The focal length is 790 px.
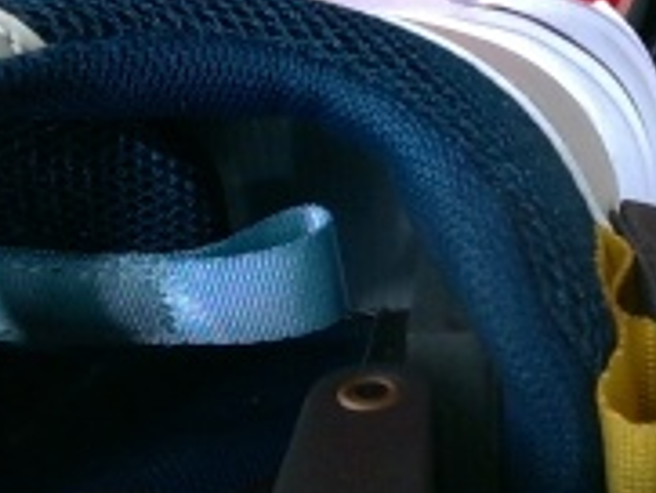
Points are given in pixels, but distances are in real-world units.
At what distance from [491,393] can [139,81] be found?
0.164 feet

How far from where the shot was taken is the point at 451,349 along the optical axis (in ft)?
0.275

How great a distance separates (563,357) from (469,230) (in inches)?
0.65

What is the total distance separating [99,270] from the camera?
0.103 m

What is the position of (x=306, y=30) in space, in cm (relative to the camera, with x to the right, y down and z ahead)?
(-0.2, -2.4, 8.8)

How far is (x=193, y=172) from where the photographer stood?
101mm

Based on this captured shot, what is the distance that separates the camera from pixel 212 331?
4.20 inches

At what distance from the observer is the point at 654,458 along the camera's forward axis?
0.067 m

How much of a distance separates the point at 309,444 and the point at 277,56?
4.2 centimetres

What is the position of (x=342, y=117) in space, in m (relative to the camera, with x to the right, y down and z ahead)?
(0.002, -0.014, 0.088)

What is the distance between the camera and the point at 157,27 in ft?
0.288

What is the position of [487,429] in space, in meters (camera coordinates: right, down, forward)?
(0.017, 0.019, 0.081)

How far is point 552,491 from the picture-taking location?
7.8 centimetres

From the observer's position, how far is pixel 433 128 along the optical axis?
8.5cm

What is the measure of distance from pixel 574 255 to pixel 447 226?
0.047 ft

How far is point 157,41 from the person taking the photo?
0.288 ft

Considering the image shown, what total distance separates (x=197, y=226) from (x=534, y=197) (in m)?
0.044
